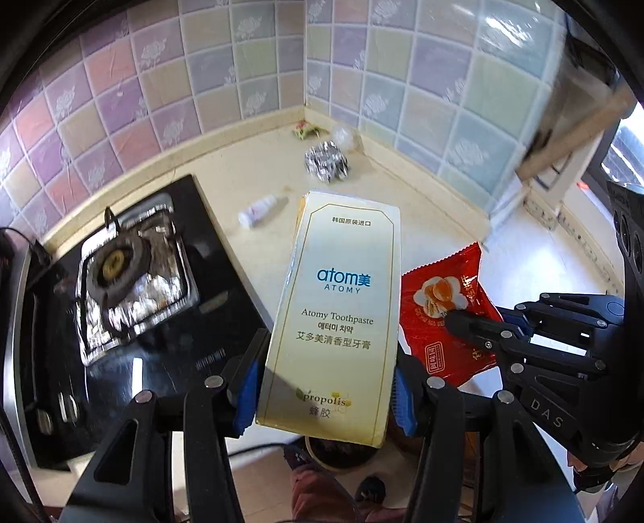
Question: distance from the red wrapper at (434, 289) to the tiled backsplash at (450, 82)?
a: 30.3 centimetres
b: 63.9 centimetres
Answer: a

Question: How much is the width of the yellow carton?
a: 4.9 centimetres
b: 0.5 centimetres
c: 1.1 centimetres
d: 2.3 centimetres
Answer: a

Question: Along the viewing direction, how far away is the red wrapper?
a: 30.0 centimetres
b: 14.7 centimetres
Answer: b

